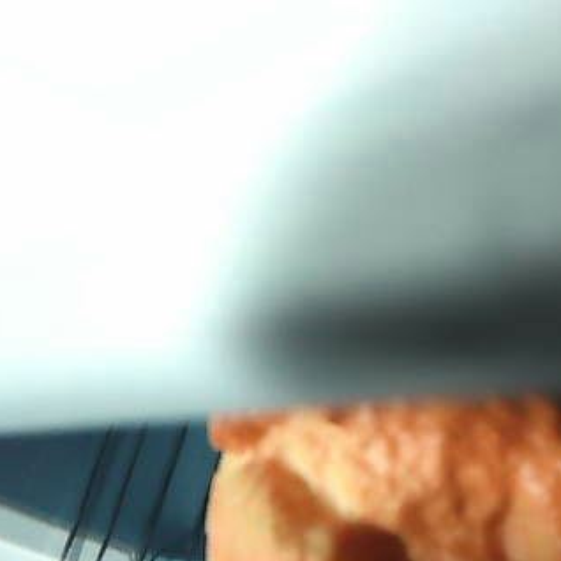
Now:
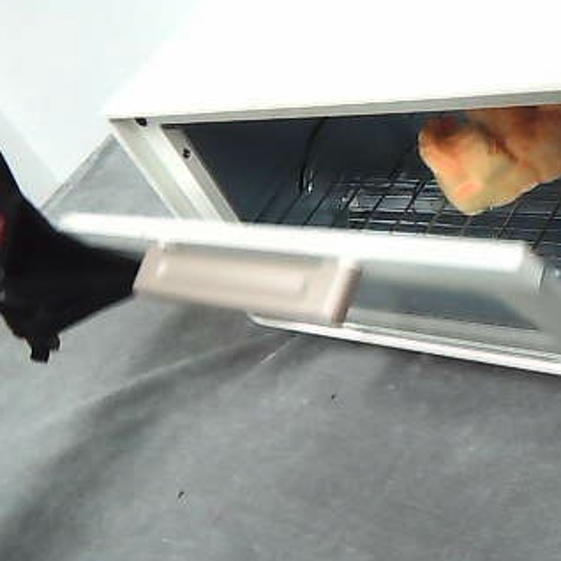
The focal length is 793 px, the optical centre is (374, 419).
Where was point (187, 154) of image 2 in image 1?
out of view
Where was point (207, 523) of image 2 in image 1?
out of view
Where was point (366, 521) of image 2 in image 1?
out of view
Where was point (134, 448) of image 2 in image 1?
out of view
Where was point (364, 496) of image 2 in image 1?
out of view
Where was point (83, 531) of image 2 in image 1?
out of view
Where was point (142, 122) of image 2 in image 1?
out of view
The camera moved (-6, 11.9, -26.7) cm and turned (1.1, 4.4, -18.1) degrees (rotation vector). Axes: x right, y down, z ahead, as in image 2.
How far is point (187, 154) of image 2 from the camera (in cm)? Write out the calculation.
Same point in image 1: out of view, so can't triangulate
Depth ~ 47.2 cm
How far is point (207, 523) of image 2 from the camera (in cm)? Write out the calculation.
Same point in image 1: out of view, so can't triangulate
Depth ~ 51.0 cm
